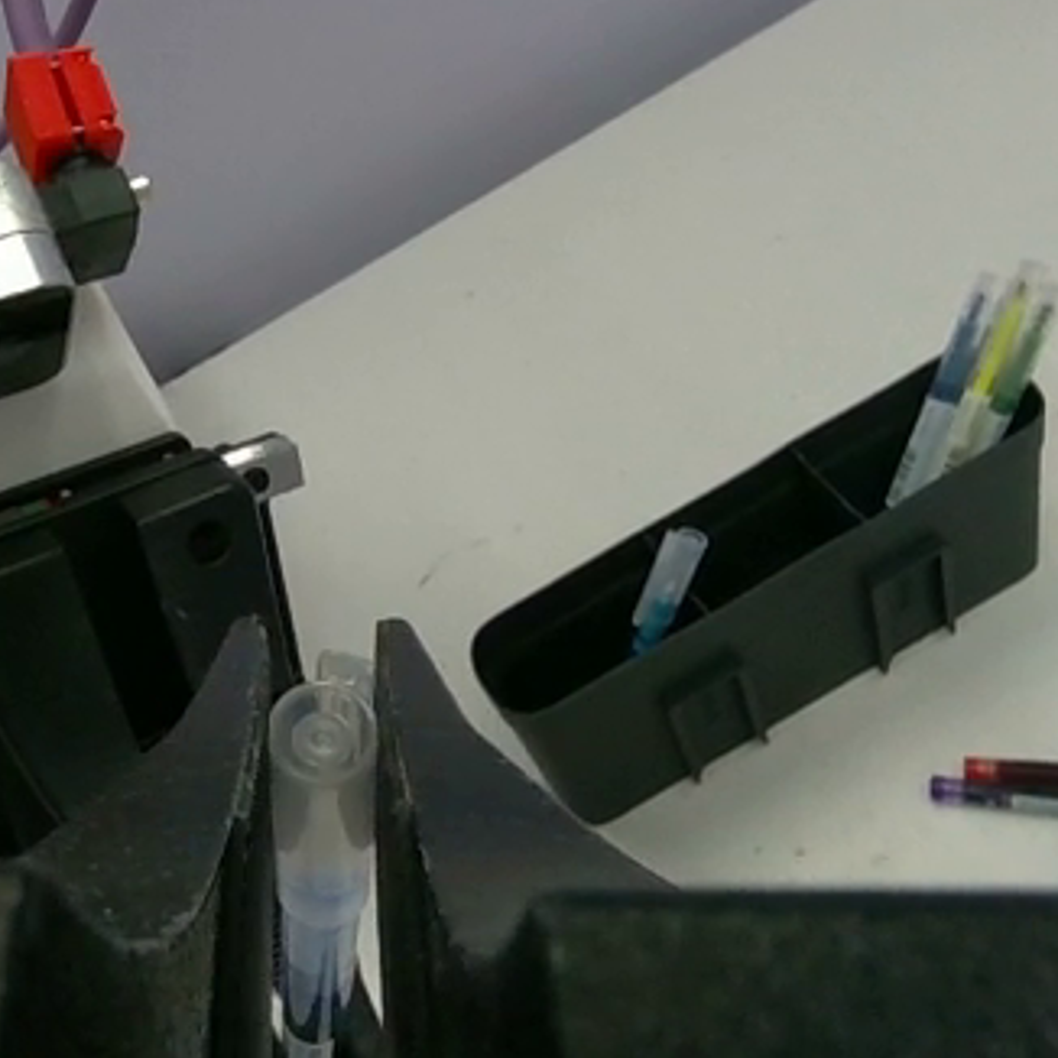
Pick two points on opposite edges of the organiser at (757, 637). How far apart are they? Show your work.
Physical span ≈ 22.9 cm
Edges: (524, 740), (1047, 433)
Span in the image = sqrt((1047 - 524)^2 + (740 - 433)^2) = 606 px
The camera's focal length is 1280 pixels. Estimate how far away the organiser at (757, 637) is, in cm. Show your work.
Depth = focal length * physical span / span in the image = 1280 * 22.9 / 606 = 48.4 cm
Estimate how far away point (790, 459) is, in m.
0.509
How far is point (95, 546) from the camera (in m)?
0.218
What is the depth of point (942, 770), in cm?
50.1
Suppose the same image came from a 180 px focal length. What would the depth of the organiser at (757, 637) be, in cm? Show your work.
Depth = focal length * physical span / span in the image = 180 * 22.9 / 606 = 6.8 cm
